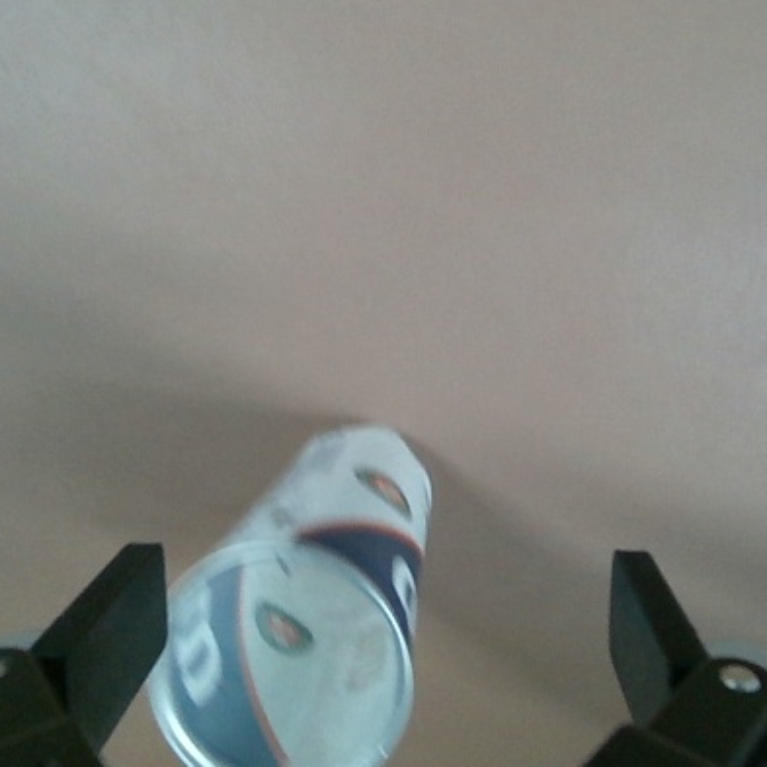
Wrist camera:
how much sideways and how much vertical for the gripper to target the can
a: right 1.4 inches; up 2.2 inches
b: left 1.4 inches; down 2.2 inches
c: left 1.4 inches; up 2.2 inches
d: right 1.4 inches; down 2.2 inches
b

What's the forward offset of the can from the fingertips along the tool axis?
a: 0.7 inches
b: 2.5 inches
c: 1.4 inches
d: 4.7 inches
b

